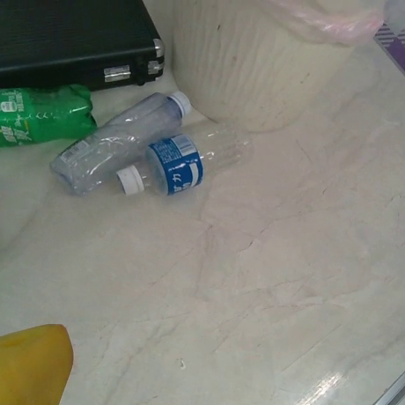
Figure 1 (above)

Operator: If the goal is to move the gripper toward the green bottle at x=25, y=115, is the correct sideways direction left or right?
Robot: left
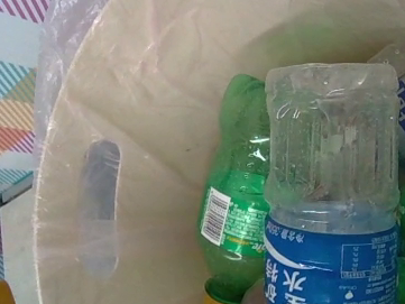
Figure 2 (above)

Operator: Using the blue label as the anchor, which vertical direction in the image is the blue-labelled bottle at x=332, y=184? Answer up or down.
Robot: up
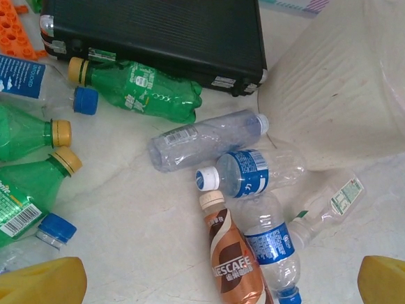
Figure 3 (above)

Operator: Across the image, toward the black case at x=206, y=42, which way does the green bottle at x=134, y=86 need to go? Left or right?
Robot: right
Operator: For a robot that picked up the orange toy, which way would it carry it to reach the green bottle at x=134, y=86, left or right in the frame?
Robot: right
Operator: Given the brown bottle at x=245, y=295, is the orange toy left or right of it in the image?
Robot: left
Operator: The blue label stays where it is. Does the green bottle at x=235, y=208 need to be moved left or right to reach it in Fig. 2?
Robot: right
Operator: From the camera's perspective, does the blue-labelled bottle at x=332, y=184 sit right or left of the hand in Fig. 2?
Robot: right
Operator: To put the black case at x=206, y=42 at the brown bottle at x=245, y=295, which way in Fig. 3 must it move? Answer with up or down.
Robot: down
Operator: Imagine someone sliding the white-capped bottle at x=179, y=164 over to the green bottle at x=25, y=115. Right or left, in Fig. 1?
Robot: left
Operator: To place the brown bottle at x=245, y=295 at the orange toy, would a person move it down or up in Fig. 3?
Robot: up
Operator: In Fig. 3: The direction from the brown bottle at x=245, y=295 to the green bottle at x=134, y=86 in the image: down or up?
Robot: up
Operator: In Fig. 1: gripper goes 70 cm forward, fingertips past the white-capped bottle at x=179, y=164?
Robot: yes
